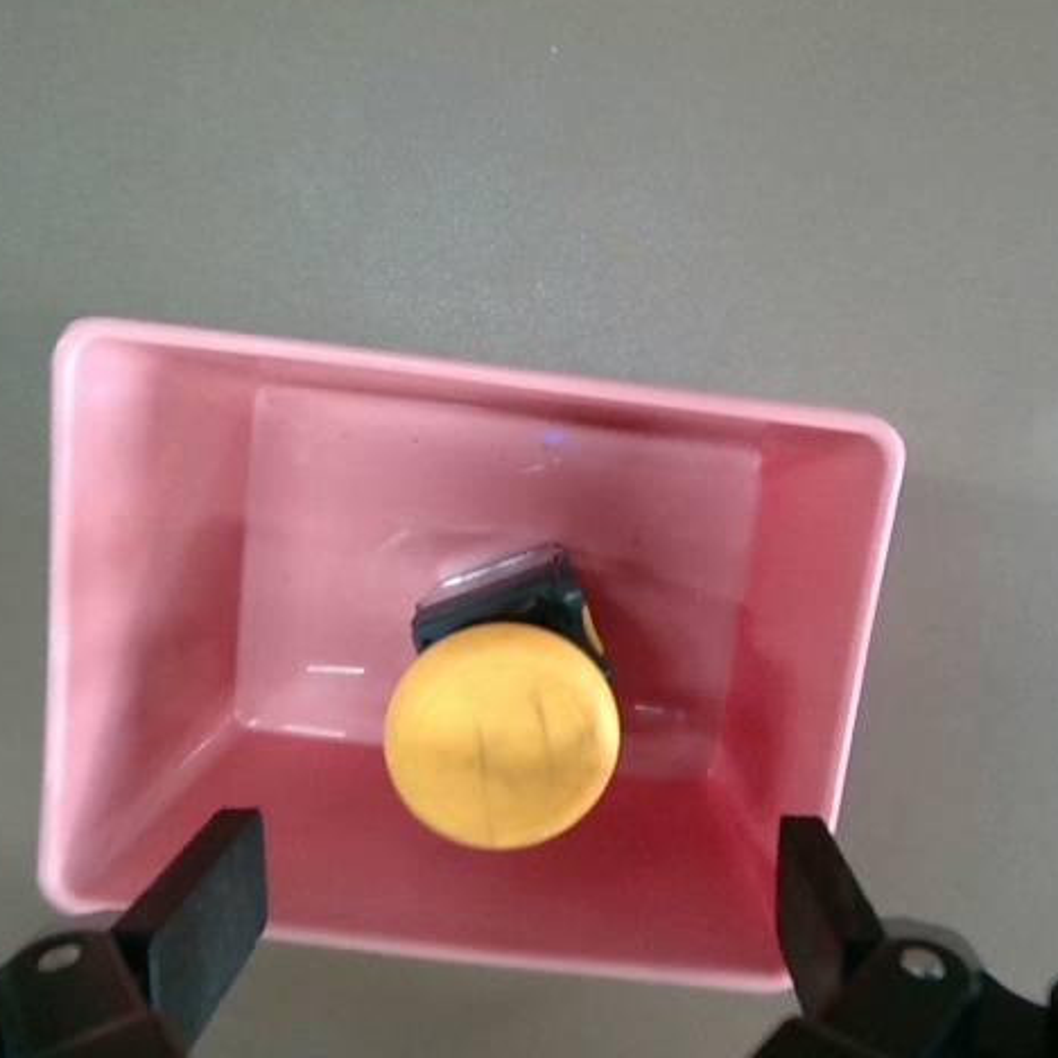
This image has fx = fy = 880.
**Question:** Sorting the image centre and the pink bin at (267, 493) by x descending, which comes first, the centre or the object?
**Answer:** the centre

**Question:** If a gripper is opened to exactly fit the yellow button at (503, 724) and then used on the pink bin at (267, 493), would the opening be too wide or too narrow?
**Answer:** too narrow

